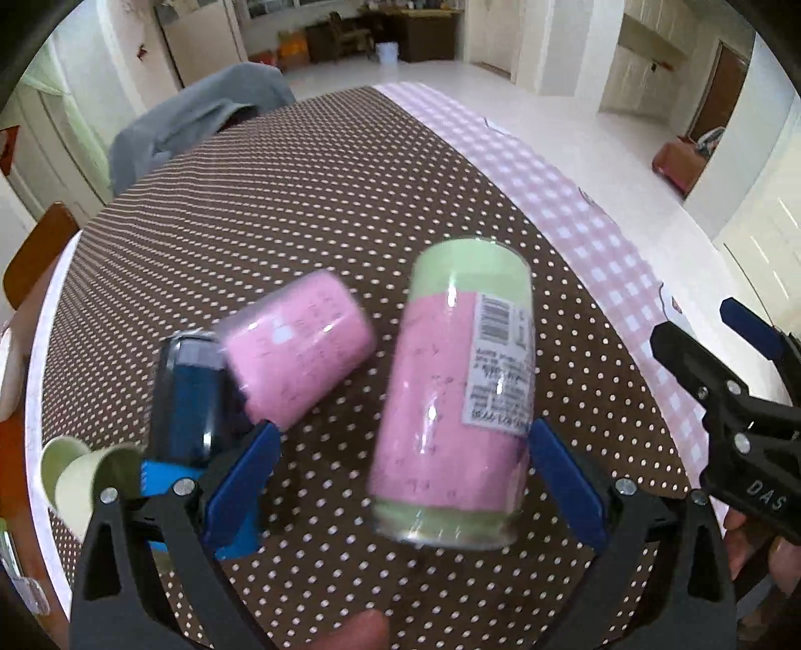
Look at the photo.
Checking: how far is the dark blue cup at 192,400 from my camera right now? Tell me briefly. -> The range from the camera to the dark blue cup at 192,400 is 10.7 centimeters.
Ignore everything else; how wide is the tall cup at 453,395? Tell me briefly. -> Side to side, the width of the tall cup at 453,395 is about 5.6 centimeters.
